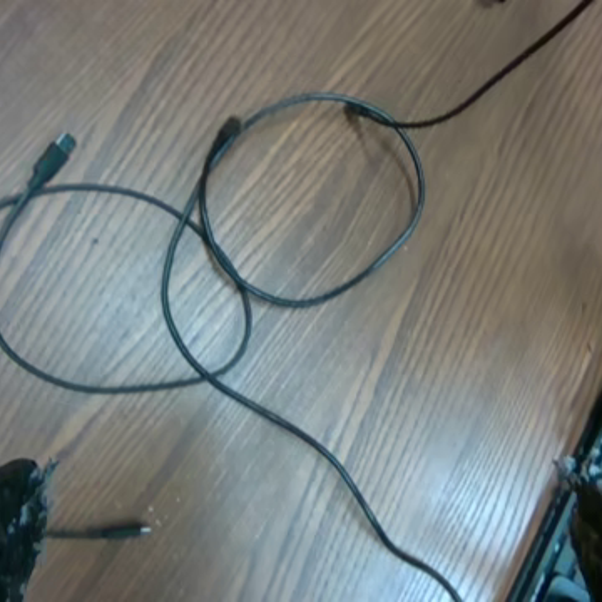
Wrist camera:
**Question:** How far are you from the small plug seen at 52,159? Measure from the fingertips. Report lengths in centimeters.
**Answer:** The fingertips are 39.2cm from the small plug seen at 52,159.

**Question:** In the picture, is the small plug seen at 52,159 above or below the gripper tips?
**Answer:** In the picture, the small plug seen at 52,159 is above the gripper tips.

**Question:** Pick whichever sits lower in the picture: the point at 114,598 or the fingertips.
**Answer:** In the picture, the point at 114,598 appears lower than the fingertips.

